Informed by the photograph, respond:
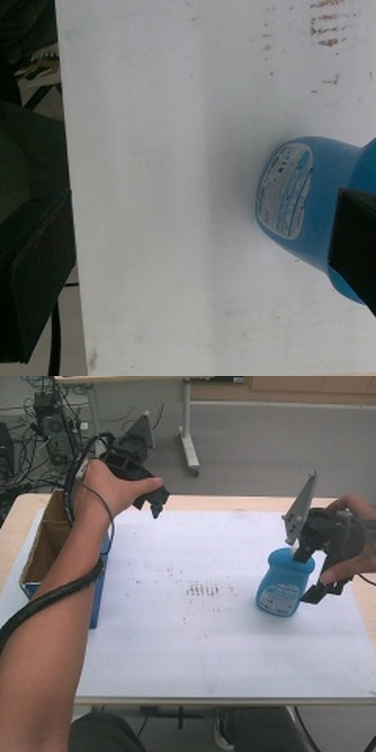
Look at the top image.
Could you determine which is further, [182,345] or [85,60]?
[182,345]

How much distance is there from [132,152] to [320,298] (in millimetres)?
223

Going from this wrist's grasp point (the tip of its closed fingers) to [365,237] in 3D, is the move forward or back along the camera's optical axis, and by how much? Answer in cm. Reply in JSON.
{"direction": "back", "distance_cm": 2.5}

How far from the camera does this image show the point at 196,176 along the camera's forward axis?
1.023 feet

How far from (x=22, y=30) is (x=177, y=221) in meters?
0.423

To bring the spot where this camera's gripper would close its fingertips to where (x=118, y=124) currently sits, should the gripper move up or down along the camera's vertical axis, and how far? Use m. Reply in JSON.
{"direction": "up", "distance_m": 0.064}

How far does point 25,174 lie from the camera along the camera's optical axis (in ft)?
1.425

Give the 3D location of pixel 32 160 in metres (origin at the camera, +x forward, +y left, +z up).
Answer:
(0.441, 0.207, 0.036)

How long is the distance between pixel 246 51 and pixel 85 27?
14.4 centimetres

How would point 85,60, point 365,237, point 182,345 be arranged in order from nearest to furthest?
point 365,237 < point 85,60 < point 182,345

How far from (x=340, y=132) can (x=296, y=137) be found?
4.0 centimetres

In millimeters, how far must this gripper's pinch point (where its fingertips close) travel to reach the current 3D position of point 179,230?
207

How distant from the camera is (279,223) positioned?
0.242 metres

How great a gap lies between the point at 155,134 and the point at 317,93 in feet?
0.485

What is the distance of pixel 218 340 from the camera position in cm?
32.7

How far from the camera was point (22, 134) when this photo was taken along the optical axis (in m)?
0.449

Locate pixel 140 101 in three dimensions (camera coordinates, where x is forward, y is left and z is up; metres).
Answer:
(0.303, 0.043, 0.078)

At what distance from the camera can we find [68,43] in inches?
11.63

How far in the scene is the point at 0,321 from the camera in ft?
0.213

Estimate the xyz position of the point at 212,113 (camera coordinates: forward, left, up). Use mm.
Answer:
(306, -21, 67)

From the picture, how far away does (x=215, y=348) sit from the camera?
0.328m

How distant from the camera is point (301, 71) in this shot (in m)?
0.305

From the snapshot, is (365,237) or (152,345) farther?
(152,345)

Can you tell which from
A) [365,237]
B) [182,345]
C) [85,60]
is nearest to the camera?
[365,237]

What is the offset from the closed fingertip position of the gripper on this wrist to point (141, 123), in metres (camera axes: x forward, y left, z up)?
(0.192, 0.045, 0.065)

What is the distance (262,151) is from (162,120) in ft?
0.311
